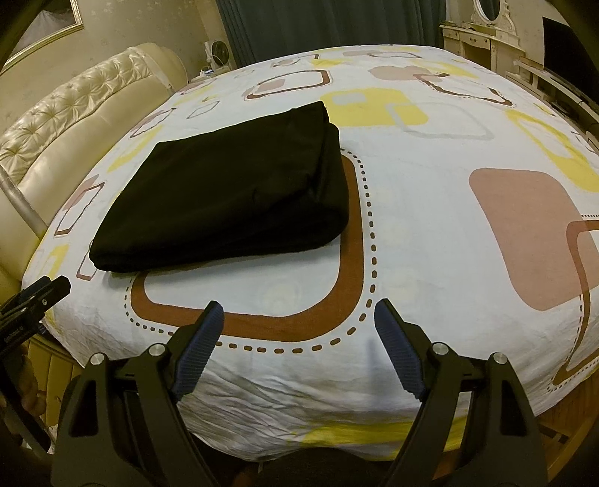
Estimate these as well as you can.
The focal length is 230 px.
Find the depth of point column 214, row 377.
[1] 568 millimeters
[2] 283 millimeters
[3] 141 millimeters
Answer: 3
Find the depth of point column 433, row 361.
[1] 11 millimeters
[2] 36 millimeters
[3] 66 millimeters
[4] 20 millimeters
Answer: 3
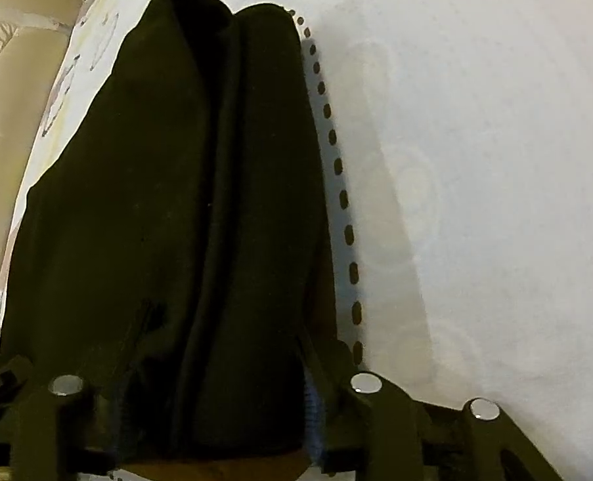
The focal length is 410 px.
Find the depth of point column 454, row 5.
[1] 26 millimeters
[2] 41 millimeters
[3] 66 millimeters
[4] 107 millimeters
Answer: 4
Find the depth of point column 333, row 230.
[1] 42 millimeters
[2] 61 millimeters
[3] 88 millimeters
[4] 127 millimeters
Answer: 4
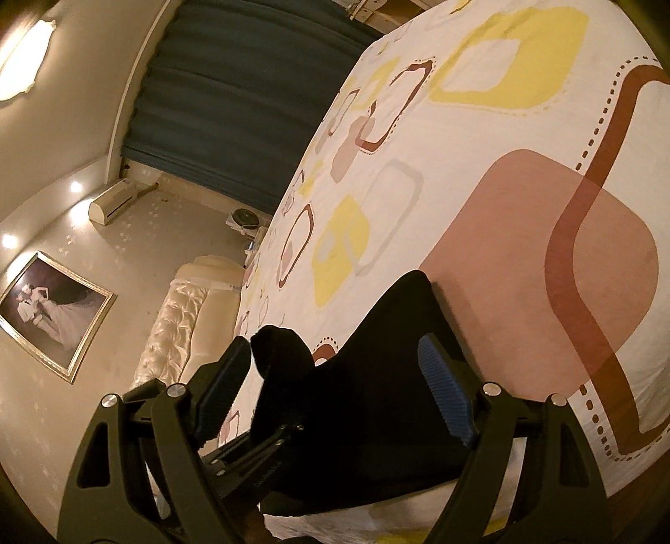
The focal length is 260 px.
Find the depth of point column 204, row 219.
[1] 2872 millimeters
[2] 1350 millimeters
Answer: 1
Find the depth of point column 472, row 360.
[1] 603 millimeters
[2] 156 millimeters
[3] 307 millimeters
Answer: 2
